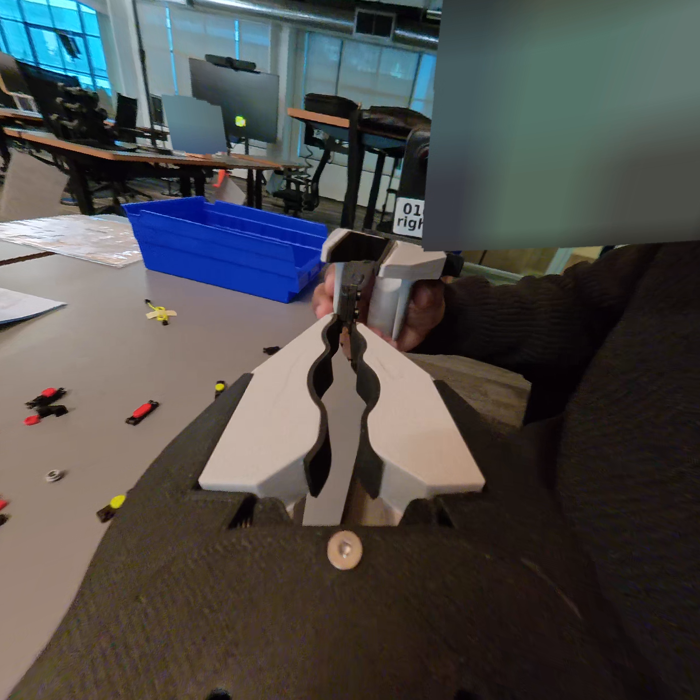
estimated 3D distance, the dark knit sleeve at (530,322) to the spot at (302,382): 29.8 cm
Euclidean distance the spot at (228,305) to the blue bin at (227,242): 9.7 cm
distance between the spot at (189,438) and the spot at (67,157): 280.5 cm
which farther the spot at (189,438) vs the blue bin at (227,242): The blue bin at (227,242)
real distance the spot at (375,467) to the spot at (517,394): 185.9 cm
depth offset the spot at (228,305) relative to the spot at (302,382): 37.1 cm
depth diff the spot at (67,157) - the spot at (97,415): 161.2 cm
